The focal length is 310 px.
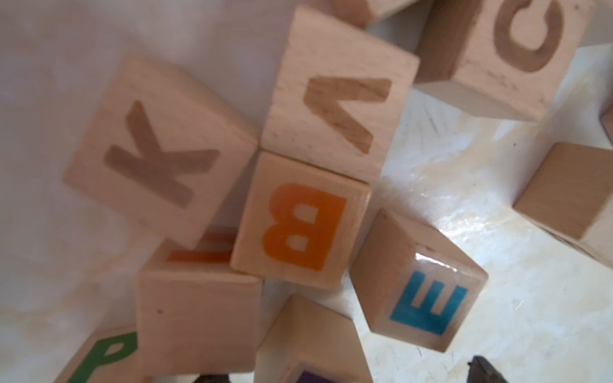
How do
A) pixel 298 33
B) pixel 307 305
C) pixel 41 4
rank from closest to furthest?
pixel 298 33 < pixel 41 4 < pixel 307 305

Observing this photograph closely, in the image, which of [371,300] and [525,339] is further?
[525,339]

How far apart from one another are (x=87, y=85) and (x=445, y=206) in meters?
0.117

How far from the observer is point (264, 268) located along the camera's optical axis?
0.079 metres

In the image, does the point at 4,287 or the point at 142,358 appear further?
the point at 4,287

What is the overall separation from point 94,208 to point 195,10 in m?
0.062

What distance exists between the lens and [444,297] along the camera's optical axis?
0.281ft

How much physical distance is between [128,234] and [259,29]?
7.1cm

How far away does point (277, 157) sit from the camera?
0.071 meters

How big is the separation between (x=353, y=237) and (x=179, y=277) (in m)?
0.043

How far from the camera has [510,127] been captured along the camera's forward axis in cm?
10.3

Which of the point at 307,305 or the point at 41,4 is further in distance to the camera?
the point at 307,305

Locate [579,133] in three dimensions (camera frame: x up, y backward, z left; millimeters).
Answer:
(21, -104, -104)

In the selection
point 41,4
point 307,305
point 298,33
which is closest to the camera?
point 298,33

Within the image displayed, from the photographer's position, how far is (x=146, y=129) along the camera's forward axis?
0.224 feet

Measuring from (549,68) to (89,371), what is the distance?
14.7 cm

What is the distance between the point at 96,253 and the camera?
0.106 m

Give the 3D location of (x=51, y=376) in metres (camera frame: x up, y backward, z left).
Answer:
(-0.061, -0.117, 0.087)

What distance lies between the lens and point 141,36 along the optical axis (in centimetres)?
9.0

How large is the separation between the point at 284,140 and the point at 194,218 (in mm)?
27

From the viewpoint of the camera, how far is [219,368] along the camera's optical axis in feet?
0.273

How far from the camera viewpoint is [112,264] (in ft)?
0.351

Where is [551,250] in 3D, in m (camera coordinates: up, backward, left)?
(-0.024, -0.119, -0.105)
